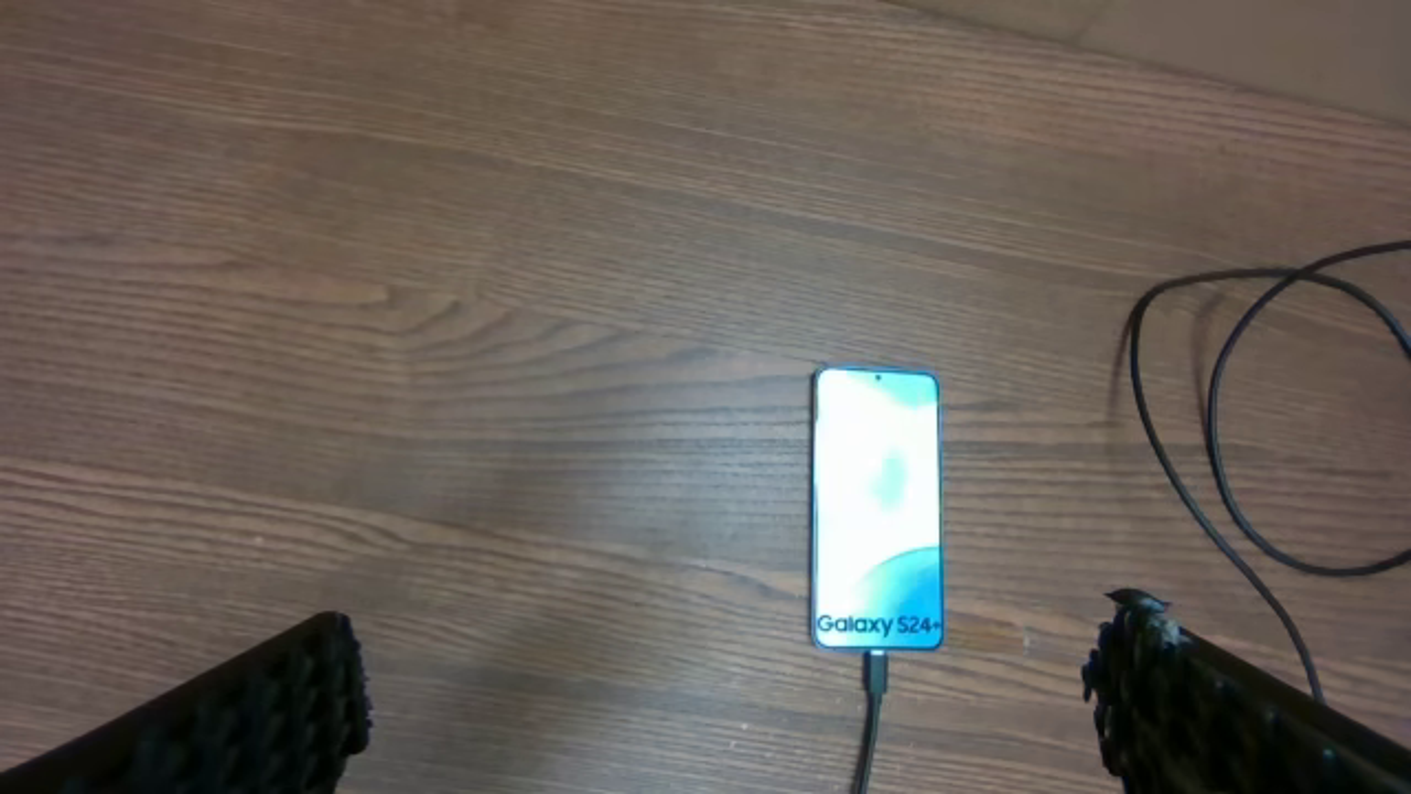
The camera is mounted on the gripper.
width of the phone @ [878, 572] in scene - 7.4 centimetres.
length (the phone @ [878, 572]) - 15.6 centimetres.
the phone @ [878, 572] observed depth - 39.8 centimetres.
